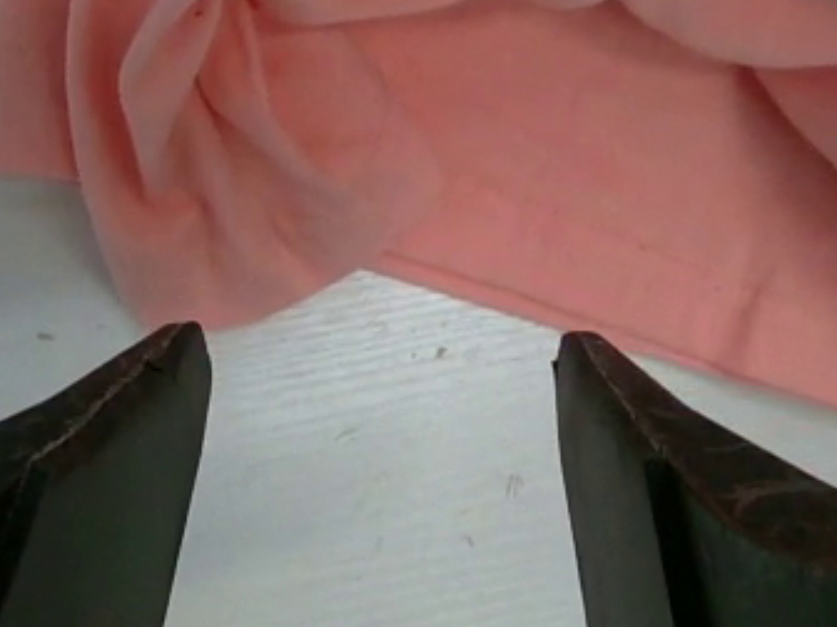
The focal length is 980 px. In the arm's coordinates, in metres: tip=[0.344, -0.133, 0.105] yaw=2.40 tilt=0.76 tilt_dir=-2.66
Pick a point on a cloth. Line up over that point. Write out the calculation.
Cloth: at (711, 6)
Spot straight below the gripper: (288, 260)
Error right in the image: about 0.089 m
Error up in the image: about 0.056 m
Image right, in the arm's axes = (cos(yaw), sin(yaw)) = (cos(2.40), sin(2.40)) = (-0.737, 0.675)
Image up, in the arm's axes = (-sin(yaw), cos(yaw)) = (-0.675, -0.737)
Move = error right * image right + error up * image up = 0.089 * (-0.737, 0.675) + 0.056 * (-0.675, -0.737) = (-0.103, 0.019) m
Goal = tip + move = (0.344, -0.133) + (-0.103, 0.019) = (0.241, -0.114) m
Distance to move = sqrt((-0.103)^2 + 0.019^2) = 0.105 m
Lined up already (within 0.02 m)? 0.105 >= 0.02, so no
